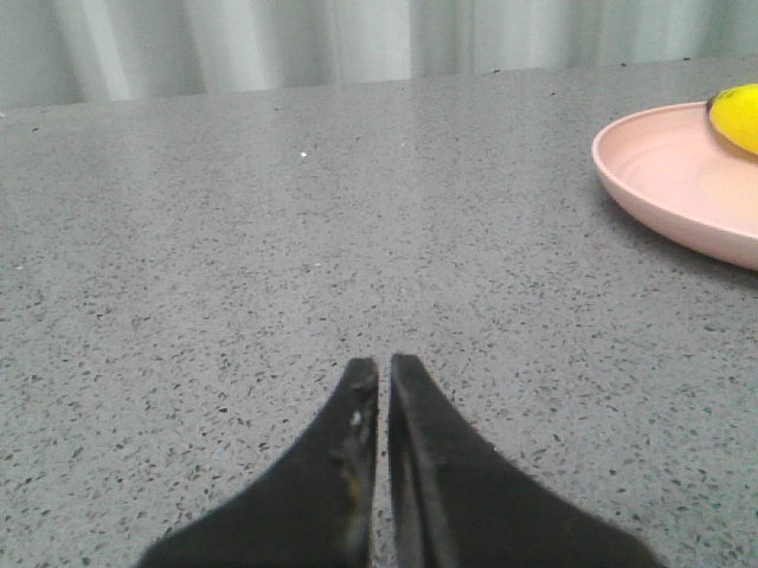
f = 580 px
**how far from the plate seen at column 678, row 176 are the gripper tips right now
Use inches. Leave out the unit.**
11.6

